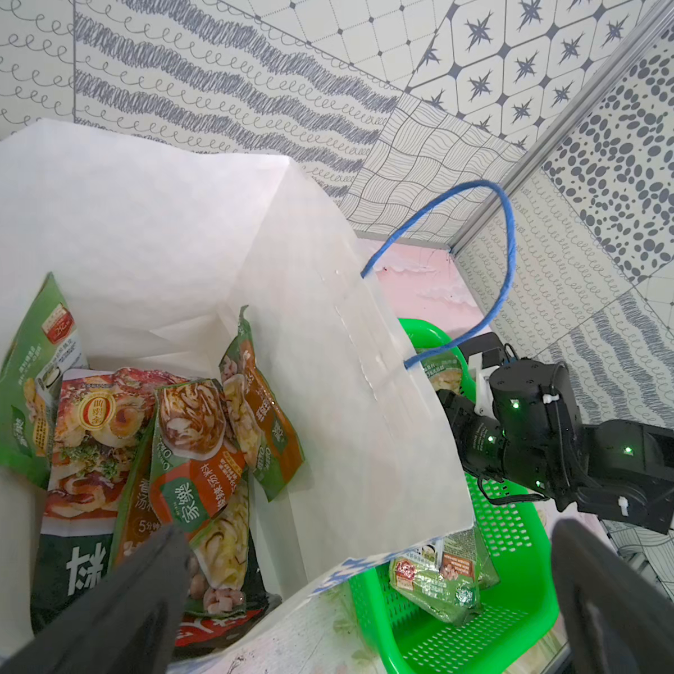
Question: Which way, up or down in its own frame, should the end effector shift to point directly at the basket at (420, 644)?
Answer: Down.

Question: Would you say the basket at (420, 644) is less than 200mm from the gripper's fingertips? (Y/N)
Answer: N.

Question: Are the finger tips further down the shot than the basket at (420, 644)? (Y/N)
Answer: N.

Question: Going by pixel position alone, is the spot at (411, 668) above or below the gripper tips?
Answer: Below.

